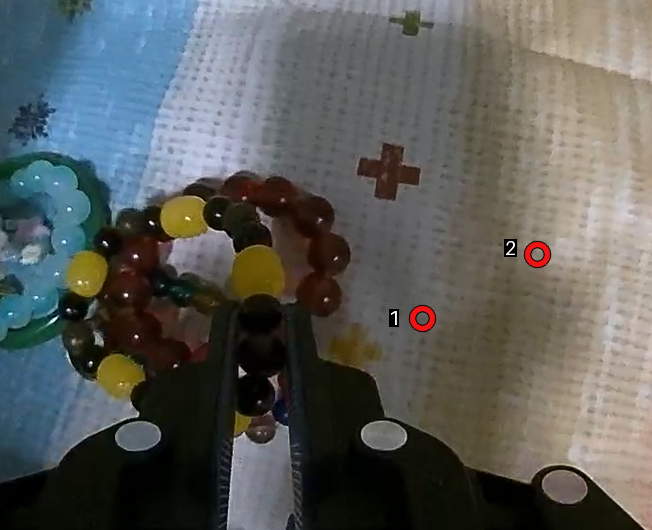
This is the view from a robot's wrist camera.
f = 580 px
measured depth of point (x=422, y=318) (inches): 6.9
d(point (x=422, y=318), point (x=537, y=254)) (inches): 1.7
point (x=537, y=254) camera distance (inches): 7.1
